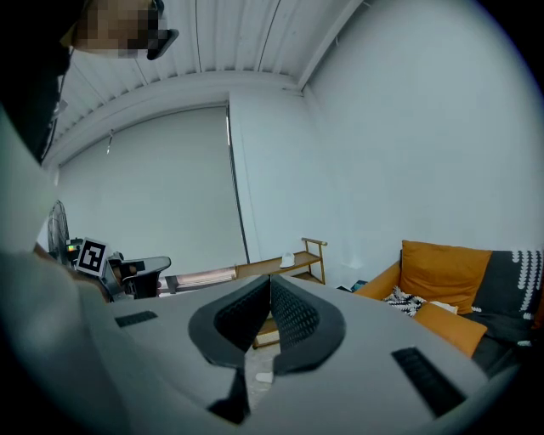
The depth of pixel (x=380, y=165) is 0.838 meters.
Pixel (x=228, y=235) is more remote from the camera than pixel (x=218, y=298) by 1.182 meters.
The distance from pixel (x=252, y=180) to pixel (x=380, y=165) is 1.110 meters.
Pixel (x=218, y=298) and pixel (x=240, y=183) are 1.130 meters apart.
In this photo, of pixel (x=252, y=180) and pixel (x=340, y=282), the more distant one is pixel (x=340, y=282).
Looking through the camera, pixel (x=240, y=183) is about 1.115 meters away.
